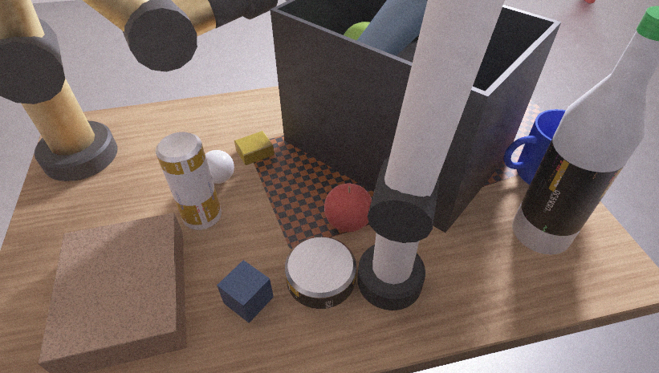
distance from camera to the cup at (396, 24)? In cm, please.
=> 55.2
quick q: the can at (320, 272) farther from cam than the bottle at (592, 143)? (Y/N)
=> Y.
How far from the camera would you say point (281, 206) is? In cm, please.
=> 61.8
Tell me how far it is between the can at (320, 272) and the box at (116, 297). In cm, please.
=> 22.4
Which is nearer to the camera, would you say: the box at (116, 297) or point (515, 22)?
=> box at (116, 297)
